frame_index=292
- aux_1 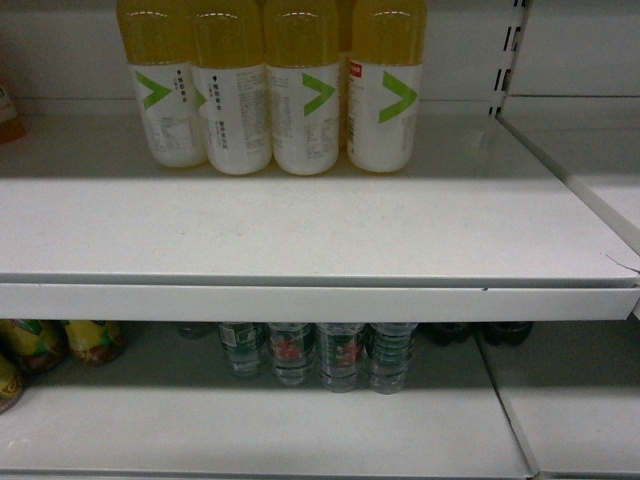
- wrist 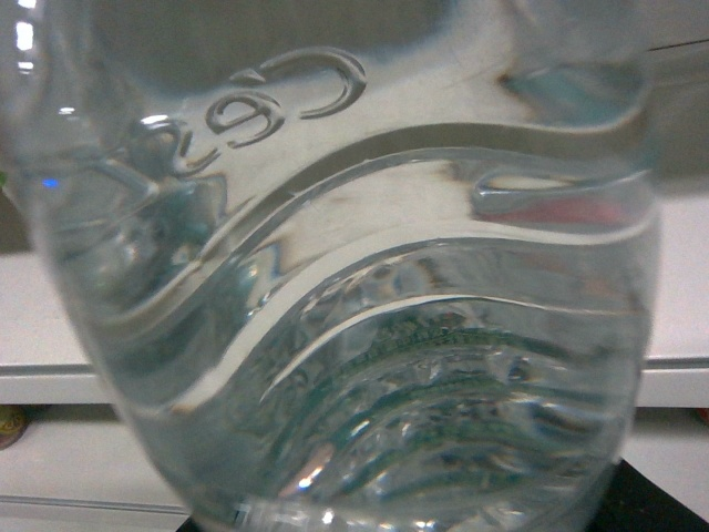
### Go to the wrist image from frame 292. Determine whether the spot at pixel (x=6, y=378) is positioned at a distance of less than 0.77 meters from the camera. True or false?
true

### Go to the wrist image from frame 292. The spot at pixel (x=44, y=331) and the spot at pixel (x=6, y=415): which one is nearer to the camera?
the spot at pixel (x=44, y=331)

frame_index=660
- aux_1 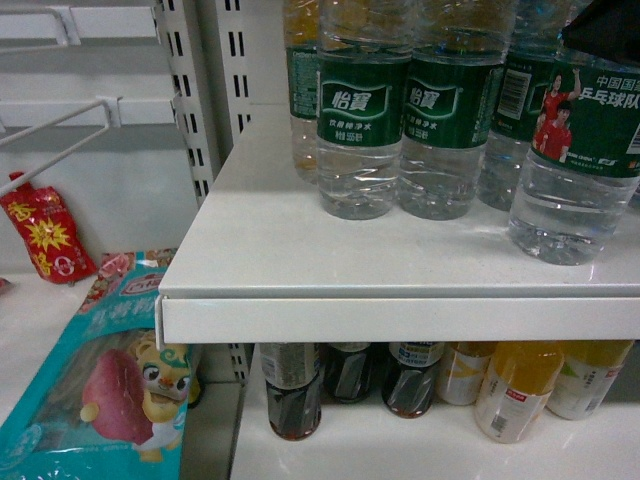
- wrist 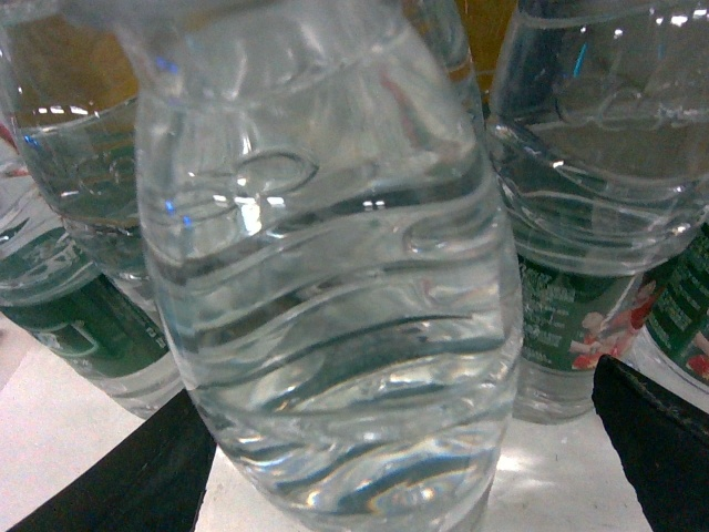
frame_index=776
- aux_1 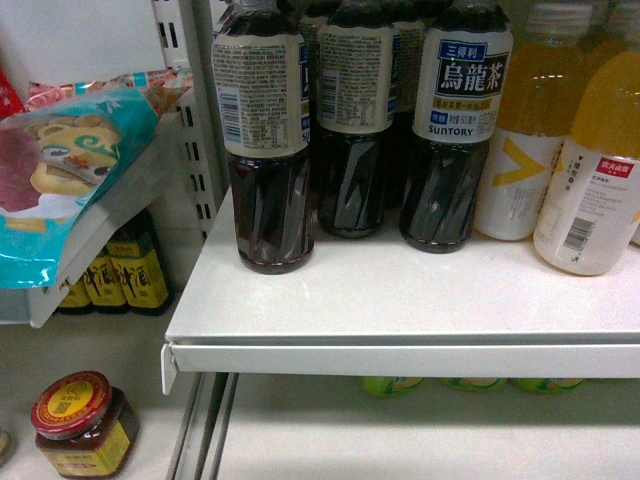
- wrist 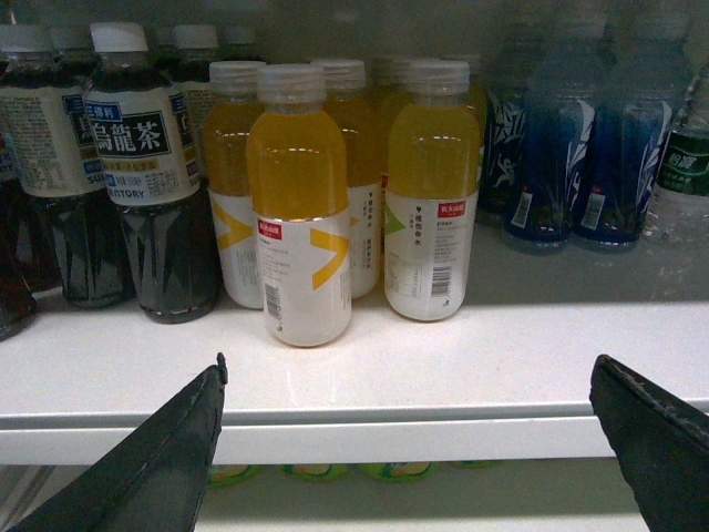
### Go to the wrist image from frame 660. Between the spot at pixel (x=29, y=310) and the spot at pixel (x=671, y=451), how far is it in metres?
0.190 meters

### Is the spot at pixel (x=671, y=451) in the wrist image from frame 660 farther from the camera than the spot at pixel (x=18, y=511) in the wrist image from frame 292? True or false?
false

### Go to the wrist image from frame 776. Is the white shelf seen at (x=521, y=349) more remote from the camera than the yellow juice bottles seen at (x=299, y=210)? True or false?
true

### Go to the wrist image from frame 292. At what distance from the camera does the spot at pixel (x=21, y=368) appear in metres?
0.333 meters

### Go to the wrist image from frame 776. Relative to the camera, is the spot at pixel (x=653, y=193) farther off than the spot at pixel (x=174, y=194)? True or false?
true

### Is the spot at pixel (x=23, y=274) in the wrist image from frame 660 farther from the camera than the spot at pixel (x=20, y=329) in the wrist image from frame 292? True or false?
false

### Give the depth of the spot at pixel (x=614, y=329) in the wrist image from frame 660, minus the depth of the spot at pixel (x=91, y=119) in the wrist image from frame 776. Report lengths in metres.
-0.135 meters

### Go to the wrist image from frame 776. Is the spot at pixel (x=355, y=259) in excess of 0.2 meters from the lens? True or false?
true

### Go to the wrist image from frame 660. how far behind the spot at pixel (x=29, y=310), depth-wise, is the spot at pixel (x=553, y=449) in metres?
0.040 meters

